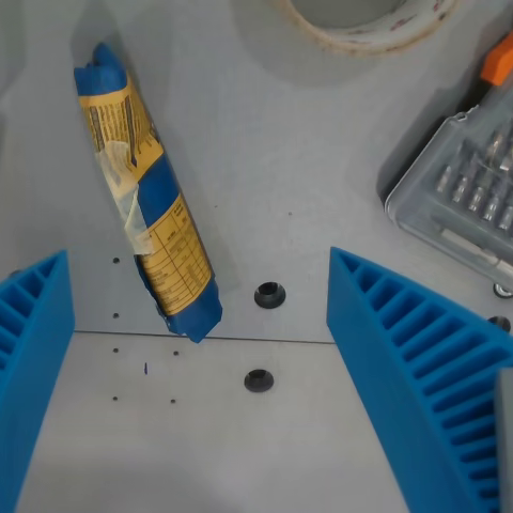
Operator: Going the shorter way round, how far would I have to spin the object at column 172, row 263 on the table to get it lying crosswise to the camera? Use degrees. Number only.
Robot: 72
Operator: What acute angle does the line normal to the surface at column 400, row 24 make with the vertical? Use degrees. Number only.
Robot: 88
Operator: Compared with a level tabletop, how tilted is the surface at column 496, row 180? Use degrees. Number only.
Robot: 8
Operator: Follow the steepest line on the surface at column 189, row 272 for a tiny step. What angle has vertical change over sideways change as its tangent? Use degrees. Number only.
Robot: 50
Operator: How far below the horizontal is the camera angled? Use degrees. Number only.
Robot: 64
